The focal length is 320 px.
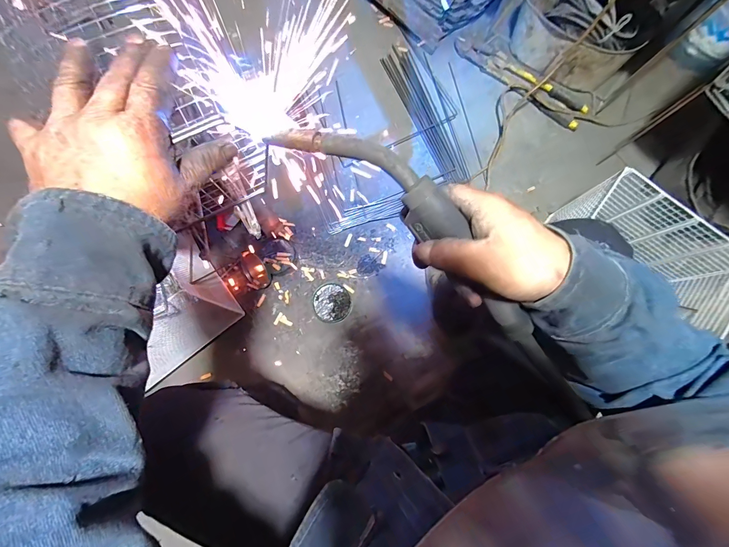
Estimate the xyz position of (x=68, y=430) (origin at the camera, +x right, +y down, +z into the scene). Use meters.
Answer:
(-0.150, 0.079, 0.163)

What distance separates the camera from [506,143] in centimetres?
87.0

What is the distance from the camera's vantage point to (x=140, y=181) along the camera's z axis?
20.4 cm

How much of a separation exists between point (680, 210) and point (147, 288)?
0.859 m

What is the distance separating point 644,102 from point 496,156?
0.486 m

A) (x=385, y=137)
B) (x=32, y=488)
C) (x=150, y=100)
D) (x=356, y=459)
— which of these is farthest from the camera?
(x=385, y=137)

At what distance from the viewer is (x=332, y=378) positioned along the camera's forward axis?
78.7 cm

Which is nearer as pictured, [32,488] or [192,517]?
[32,488]

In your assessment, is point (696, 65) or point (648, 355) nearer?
point (648, 355)

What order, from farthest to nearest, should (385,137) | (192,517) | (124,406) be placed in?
(385,137)
(192,517)
(124,406)

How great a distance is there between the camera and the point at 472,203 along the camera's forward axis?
235mm

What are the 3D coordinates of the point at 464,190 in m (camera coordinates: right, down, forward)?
(0.075, -0.062, 0.241)

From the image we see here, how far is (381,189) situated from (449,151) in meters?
0.223

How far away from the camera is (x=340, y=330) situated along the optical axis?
805 mm

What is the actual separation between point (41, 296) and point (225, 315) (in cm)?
54.8

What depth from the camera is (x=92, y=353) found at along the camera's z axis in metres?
0.179

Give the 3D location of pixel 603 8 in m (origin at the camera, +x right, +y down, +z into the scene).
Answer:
(0.499, -0.553, 0.672)

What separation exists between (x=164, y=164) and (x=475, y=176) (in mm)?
821

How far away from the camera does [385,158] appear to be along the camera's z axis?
0.233 metres

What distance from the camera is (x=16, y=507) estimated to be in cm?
13.9

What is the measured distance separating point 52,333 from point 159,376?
26.35 inches

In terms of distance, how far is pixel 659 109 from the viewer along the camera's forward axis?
3.086 feet

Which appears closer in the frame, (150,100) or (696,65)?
(150,100)
